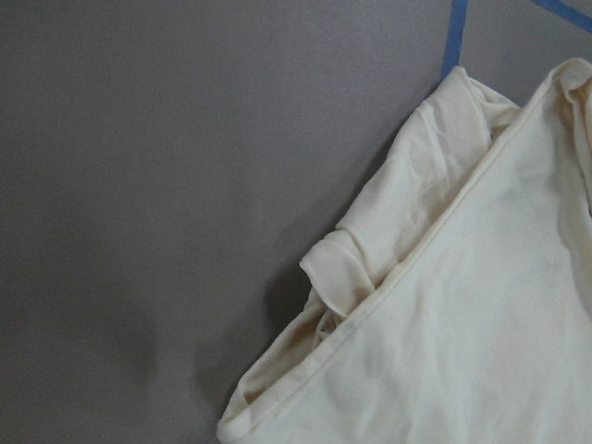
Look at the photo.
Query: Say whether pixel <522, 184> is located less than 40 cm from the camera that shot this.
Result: yep
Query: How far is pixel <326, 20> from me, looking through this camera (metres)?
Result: That's 0.210 m.
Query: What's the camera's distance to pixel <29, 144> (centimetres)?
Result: 16.4 cm or so.
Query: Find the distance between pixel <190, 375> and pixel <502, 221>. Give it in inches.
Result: Roughly 7.0 in.
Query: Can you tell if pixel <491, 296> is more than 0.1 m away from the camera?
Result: yep
